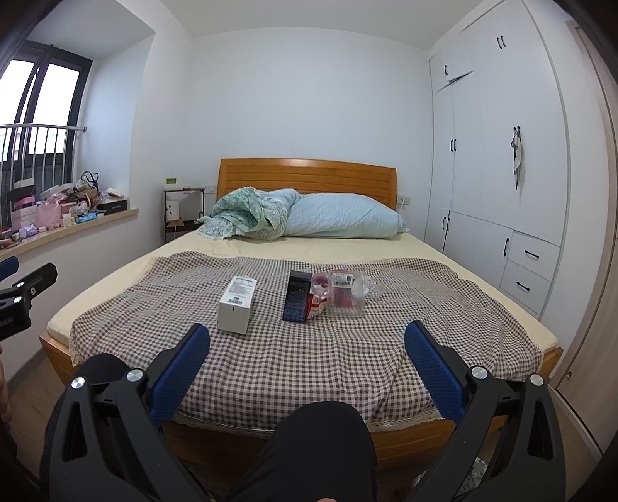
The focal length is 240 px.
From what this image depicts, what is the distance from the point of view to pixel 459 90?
4.698 feet

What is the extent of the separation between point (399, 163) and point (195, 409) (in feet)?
8.200

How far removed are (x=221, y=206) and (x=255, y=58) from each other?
179.1 centimetres

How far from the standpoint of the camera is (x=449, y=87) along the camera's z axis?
61.87 inches

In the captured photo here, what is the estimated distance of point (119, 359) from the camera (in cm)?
29.4

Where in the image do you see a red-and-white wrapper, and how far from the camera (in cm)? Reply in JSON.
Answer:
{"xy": [318, 299], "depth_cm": 64.0}

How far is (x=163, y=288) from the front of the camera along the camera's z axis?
0.683 m

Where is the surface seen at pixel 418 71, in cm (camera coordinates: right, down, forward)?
(125.0, -208.2, 186.2)

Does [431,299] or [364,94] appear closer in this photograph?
[431,299]

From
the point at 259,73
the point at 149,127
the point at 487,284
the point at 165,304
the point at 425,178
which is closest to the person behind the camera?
the point at 165,304

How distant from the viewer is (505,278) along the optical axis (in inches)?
45.60

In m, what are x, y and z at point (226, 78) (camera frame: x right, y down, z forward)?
(-0.840, -1.842, 1.866)

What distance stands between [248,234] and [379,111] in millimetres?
1833

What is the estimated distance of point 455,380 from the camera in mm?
68

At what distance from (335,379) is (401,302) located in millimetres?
440

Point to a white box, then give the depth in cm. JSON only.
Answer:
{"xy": [236, 299], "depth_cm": 52.0}

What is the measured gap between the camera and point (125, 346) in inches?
15.54

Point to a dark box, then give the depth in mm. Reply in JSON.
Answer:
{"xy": [296, 295], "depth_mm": 606}

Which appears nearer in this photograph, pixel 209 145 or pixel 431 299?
pixel 431 299

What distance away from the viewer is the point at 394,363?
0.436 metres

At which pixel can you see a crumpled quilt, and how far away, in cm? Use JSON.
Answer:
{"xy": [247, 214], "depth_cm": 141.1}
